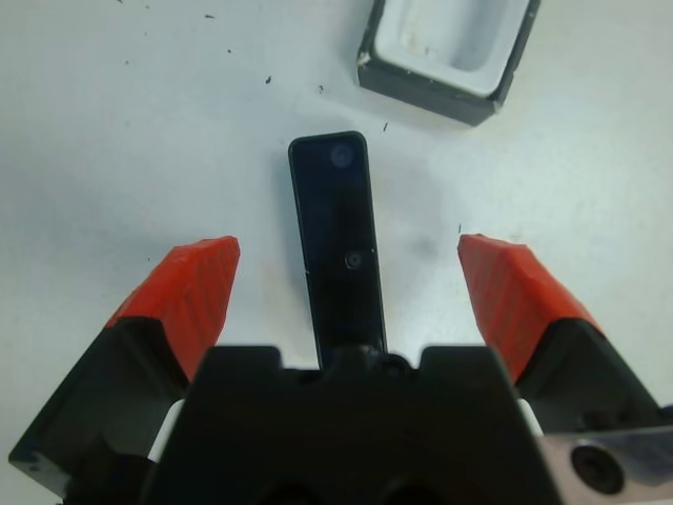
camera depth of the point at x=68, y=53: 11.5 cm
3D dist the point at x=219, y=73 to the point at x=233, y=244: 6.4 cm
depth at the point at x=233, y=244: 11.6 cm
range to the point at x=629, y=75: 11.5 cm
